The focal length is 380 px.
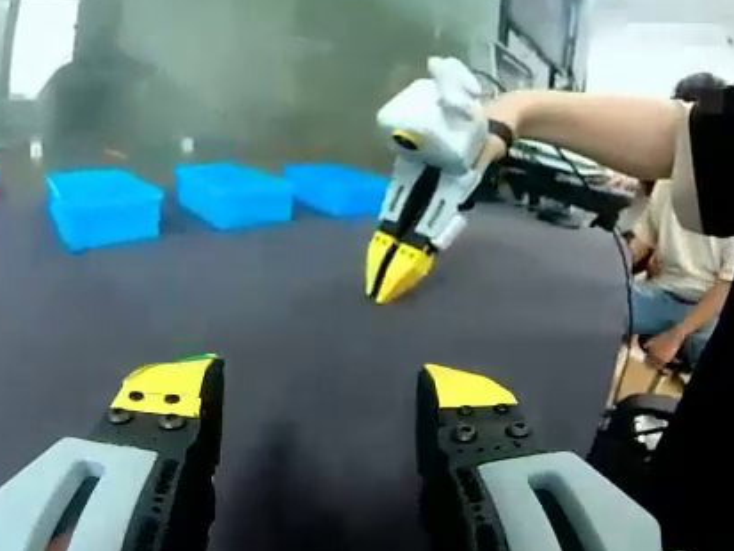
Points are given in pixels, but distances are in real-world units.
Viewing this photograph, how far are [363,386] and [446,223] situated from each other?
0.153 m

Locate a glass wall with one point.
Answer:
[191,7]

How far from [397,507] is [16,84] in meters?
0.692

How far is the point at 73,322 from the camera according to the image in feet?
0.673

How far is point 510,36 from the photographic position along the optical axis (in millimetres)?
809

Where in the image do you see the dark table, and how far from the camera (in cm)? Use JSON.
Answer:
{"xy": [279, 327], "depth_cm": 26.7}

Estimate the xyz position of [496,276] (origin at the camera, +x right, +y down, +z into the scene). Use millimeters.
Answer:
(151, 5, 423)

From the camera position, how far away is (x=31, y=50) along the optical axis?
12.70 inches

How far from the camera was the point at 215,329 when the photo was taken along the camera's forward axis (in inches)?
9.79

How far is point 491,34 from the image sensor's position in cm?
123.4

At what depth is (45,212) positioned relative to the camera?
1.199ft

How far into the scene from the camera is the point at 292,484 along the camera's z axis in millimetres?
149

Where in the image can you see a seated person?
[670,256]

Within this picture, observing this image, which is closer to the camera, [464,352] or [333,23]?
[464,352]

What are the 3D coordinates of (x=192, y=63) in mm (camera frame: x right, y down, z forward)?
(-311, -375, 547)

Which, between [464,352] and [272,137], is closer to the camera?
[464,352]

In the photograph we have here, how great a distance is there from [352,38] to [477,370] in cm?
83.3

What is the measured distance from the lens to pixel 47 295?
8.66 inches

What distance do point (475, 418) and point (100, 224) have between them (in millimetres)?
365

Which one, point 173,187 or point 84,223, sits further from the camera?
point 173,187
